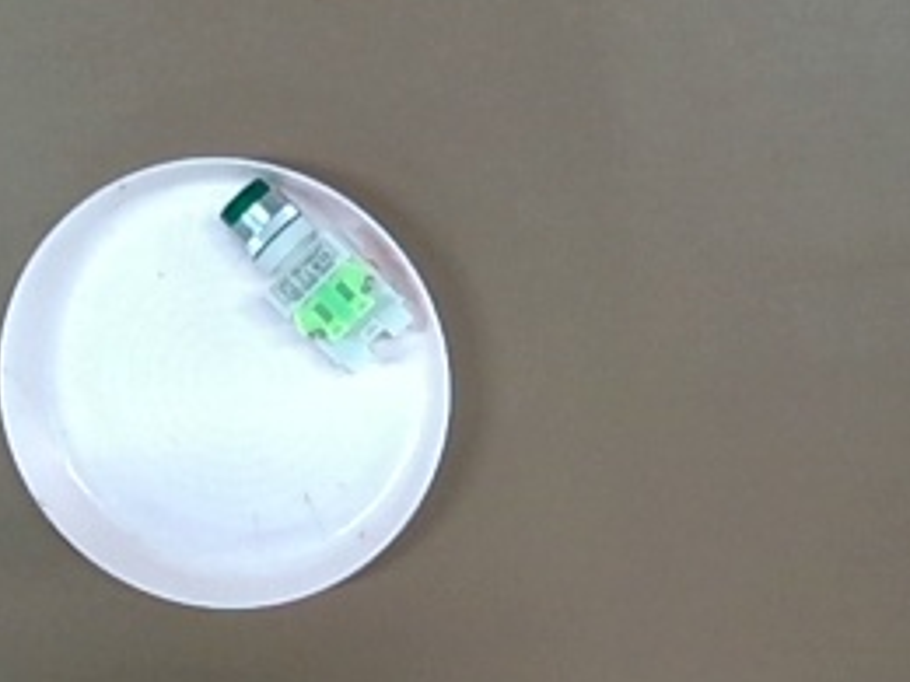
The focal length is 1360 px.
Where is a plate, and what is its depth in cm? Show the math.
Pixel: (187, 463)
Edge pixels: (62, 221), (386, 545)
Size in pixels = √((386 − 62)² + (545 − 221)²) = 458 px
Actual size ≈ 18.6 cm
Distance from the camera = focal length × actual size / size in pixels = 1360 × 18.6 / 458 = 55.2 cm
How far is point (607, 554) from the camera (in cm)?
56.8
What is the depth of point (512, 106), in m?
0.543
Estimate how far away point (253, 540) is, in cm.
57.4
